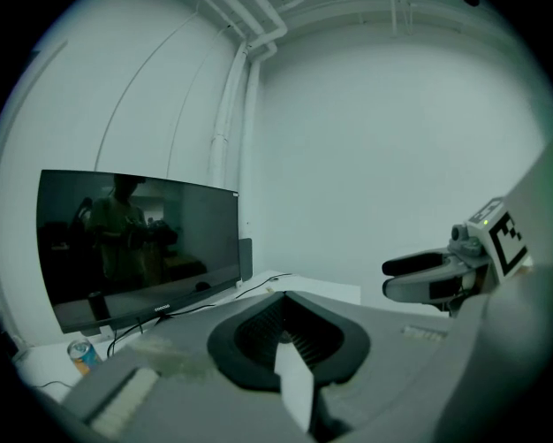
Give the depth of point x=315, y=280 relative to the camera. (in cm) 72.8 centimeters
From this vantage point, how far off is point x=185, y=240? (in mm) 349 millimeters
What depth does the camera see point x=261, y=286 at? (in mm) 672 millimeters
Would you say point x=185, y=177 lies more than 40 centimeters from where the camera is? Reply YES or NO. YES
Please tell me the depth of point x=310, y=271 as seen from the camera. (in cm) 79.3 centimeters
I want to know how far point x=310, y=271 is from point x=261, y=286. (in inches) 12.7 inches
